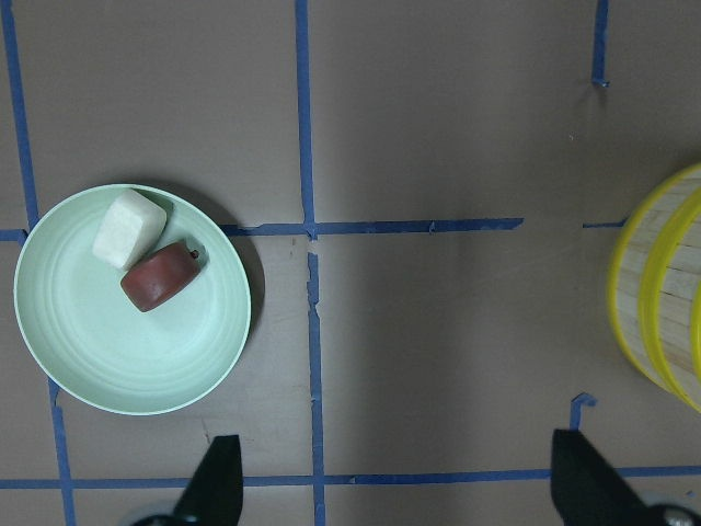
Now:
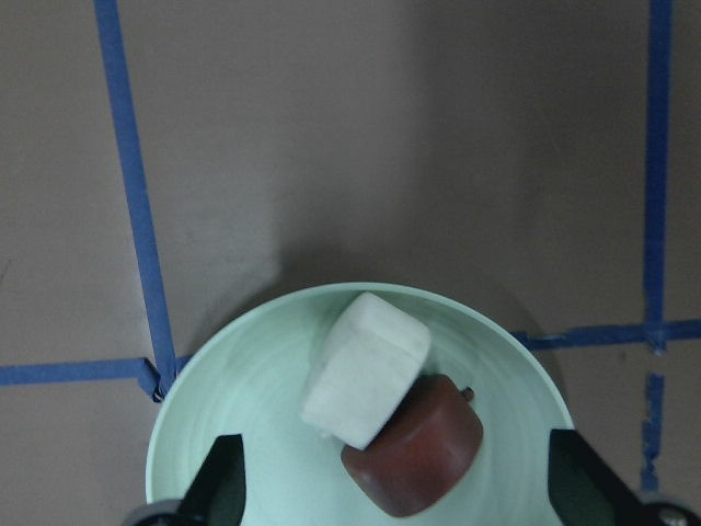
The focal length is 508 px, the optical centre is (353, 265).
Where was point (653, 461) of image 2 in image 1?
[315, 307]
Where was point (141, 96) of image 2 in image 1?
[27, 84]
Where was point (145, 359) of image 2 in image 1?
[23, 230]
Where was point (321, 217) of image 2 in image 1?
[121, 154]
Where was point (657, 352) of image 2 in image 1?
[313, 240]
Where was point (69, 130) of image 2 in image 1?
out of view
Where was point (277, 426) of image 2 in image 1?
[95, 272]
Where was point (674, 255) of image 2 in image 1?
[317, 184]
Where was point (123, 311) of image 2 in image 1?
[12, 202]
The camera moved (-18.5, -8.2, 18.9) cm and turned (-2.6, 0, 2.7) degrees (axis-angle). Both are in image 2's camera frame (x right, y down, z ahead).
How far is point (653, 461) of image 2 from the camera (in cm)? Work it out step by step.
In image 1: (315, 307)
Lens distortion: small
Corrected for the turn = (315, 307) rotated by (2.6, 0, -2.7) degrees = (317, 286)
Parallax in x = 317 - 653 = -336 px
Pixels from centre = 317 - 353 = -36 px
Depth = (focal length * move right - pixels from centre * move ahead) / parallax = (508 * (-18.5) - (-36) * 18.9) / (-336) = (-9398 - (-680.4)) / (-336) = -8717.6 / (-336) = 25.9 cm
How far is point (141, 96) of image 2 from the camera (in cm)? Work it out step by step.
In image 1: (27, 84)
Lens distortion: small
Corrected for the turn = (27, 84) rotated by (2.6, 0, -2.7) degrees = (13, 74)
Parallax in x = 13 - 141 = -128 px
Pixels from centre = 13 - 353 = -340 px
Depth = (focal length * move right - pixels from centre * move ahead) / parallax = (508 * (-18.5) - (-340) * 18.9) / (-128) = (-9398 - (-6426)) / (-128) = -2972 / (-128) = 23.2 cm
